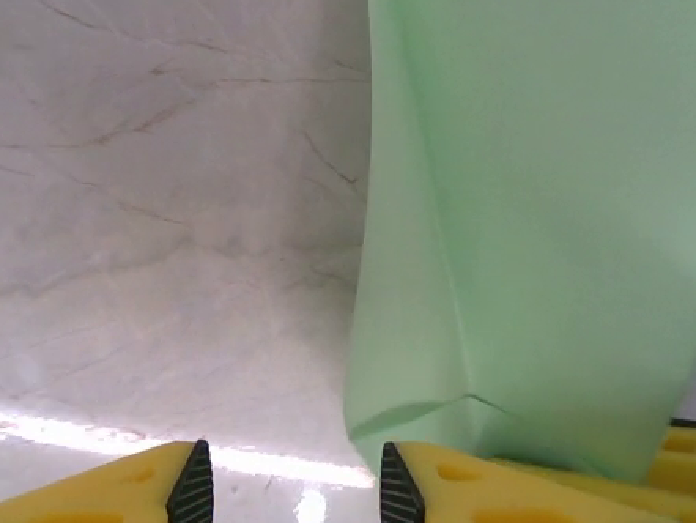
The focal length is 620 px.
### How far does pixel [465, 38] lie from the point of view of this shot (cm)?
approx. 13.6 cm

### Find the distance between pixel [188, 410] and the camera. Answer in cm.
approx. 14.3 cm

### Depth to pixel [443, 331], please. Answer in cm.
approx. 14.8 cm

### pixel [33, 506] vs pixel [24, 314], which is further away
pixel [24, 314]

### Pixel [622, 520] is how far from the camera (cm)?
approx. 6.9 cm

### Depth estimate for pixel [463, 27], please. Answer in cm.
approx. 13.6 cm

